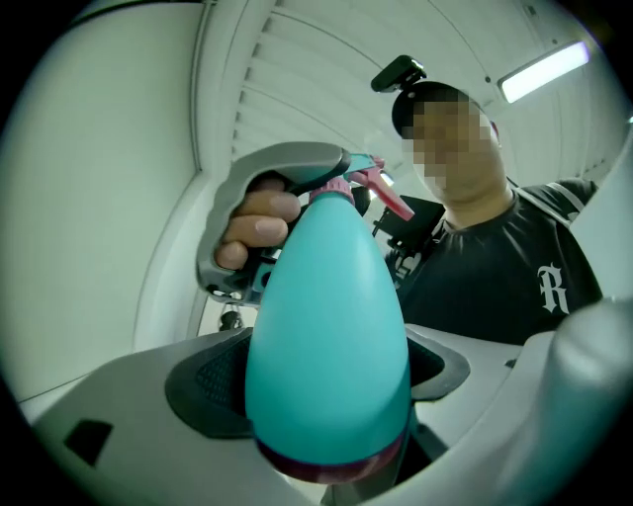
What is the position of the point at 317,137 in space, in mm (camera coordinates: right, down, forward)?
(-53, -1277, 1423)

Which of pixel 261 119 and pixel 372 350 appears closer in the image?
pixel 372 350

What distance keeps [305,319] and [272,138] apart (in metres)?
2.037

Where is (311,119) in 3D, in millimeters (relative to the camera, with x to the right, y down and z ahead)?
(-120, -1369, 1229)

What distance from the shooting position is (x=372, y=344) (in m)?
0.061

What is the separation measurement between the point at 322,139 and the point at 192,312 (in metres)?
3.044

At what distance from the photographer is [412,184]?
1755 mm

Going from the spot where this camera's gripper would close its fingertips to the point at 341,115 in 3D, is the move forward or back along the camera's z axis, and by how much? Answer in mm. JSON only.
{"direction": "forward", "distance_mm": 1049}

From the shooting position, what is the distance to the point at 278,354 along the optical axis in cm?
6.2

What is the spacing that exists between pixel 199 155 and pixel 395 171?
2393 millimetres

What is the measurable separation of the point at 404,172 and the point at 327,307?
2.142 meters

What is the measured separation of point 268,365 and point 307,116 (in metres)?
1.841

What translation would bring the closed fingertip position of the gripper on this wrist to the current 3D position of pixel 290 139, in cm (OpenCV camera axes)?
(-38.2, -135.8, 135.8)

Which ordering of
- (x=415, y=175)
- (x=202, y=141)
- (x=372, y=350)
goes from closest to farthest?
(x=372, y=350) < (x=202, y=141) < (x=415, y=175)

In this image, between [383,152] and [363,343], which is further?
[383,152]

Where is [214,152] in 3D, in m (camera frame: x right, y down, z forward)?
(-1.229, -1.136, 1.289)

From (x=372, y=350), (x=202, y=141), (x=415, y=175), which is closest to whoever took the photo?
(x=372, y=350)

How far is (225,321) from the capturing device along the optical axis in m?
1.184

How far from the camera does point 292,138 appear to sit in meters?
1.456

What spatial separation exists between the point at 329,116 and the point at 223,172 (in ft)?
5.289

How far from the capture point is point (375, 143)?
138.2 cm

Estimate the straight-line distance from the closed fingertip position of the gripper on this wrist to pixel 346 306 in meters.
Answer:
0.052

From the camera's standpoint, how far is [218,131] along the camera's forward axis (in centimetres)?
111.6

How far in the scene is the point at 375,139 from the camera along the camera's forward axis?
1.339 meters

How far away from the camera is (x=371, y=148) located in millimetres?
1447

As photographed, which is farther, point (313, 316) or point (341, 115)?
point (341, 115)

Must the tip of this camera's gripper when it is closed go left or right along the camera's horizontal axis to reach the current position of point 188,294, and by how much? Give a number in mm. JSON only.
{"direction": "left", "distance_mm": 2082}
